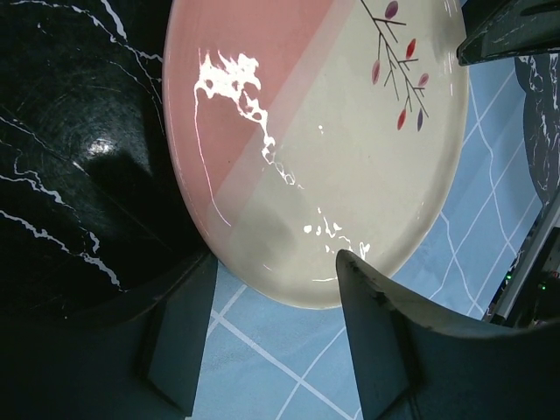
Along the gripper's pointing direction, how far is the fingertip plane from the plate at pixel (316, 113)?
6.0 centimeters.

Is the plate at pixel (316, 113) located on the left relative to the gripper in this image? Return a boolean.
False

